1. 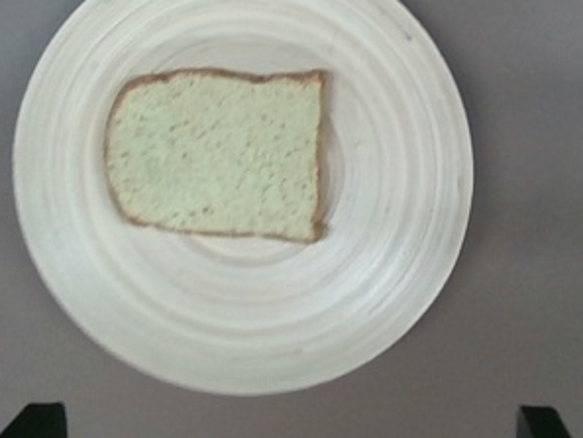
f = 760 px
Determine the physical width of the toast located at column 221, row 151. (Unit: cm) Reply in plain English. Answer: Around 14.4 cm across.
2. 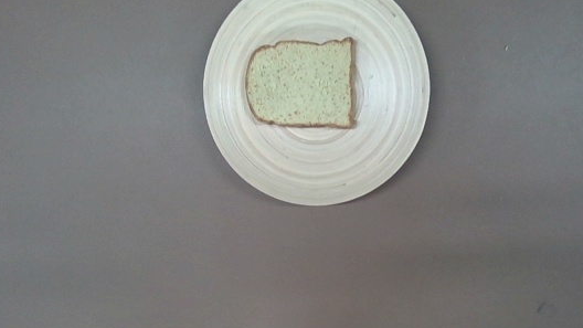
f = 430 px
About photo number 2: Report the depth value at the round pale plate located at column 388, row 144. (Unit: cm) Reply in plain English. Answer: It's about 59.0 cm away.
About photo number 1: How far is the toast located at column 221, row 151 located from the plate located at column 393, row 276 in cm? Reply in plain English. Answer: I'd say 14.7 cm.
